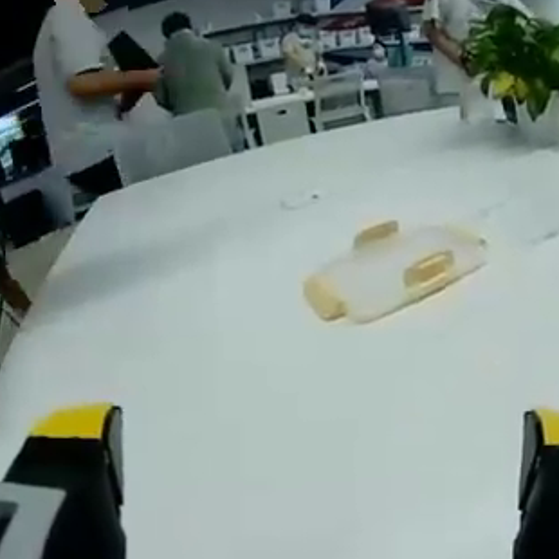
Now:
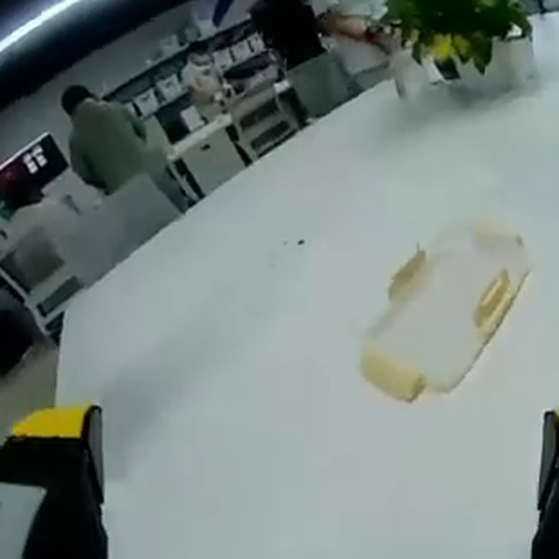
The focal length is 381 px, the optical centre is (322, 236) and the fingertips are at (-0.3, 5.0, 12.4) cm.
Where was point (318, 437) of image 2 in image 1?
[245, 323]
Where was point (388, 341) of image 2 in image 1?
[332, 274]
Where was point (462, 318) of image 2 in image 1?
[396, 273]
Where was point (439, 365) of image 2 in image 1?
[361, 302]
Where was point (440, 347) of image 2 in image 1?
[369, 289]
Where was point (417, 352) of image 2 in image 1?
[349, 288]
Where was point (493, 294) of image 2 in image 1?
[430, 264]
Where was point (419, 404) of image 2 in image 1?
[334, 325]
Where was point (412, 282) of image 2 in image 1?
[377, 242]
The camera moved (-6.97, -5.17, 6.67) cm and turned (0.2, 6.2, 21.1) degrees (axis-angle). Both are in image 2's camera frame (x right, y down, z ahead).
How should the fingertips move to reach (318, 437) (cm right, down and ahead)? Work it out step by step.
Same point in image 1: (245, 323)
Lens distortion: too large to triangulate
Estimated depth ≈ 28.1 cm
Right of the camera ≈ -0.3 cm
Down from the camera ≈ 16.4 cm
Offset = (right, down, depth) − fingertips = (-0.3, 16.4, 28.1) − (-0.3, 5.0, 12.4) = (0.0, 11.4, 15.7) cm
Between the fingers? no
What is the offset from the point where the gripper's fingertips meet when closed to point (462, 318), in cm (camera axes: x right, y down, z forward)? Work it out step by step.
Same point in image 1: (396, 273)
Lens distortion: too large to triangulate
Estimated depth ≈ 31.5 cm
Right of the camera ≈ 12.4 cm
Down from the camera ≈ 7.2 cm
Offset = (right, down, depth) − fingertips = (12.4, 7.2, 31.5) − (-0.3, 5.0, 12.4) = (12.7, 2.2, 19.1) cm
Between the fingers? no
